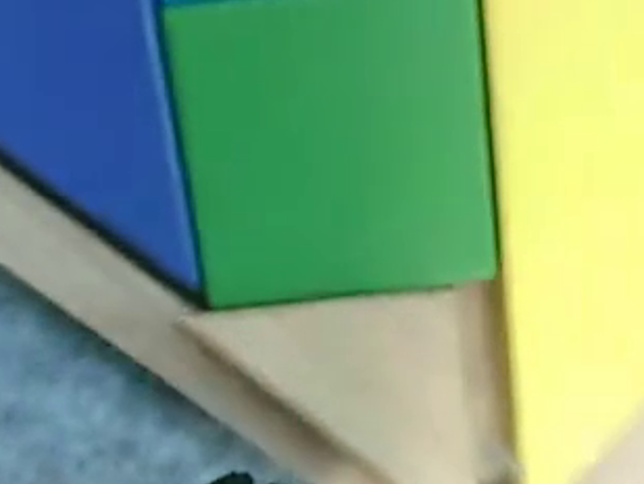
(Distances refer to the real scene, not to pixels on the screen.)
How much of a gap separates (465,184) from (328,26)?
0.078 feet

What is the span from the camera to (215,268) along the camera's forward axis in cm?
11.4

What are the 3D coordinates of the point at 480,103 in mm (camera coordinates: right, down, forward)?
(18, -16, 109)

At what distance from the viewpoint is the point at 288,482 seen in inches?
5.15

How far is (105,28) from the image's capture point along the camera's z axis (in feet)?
0.354

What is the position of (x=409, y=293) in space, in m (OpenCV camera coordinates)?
(0.011, 0.006, 0.115)

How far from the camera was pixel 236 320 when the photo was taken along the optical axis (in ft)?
0.381

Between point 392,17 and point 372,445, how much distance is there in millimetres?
53

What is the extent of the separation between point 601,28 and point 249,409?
6.2 cm

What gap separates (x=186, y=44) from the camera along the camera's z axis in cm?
10.8

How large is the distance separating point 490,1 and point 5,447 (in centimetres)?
8.7

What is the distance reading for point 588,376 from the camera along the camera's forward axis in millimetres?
117

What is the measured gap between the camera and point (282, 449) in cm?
12.1

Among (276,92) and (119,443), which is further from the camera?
(119,443)

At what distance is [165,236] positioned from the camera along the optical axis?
11.3 cm

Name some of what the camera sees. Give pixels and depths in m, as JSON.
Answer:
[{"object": "pale wood-coloured triangle", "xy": [361, 380], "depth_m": 0.119}, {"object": "green square", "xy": [330, 132], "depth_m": 0.110}, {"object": "square wooden tray", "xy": [9, 205], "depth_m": 0.115}]
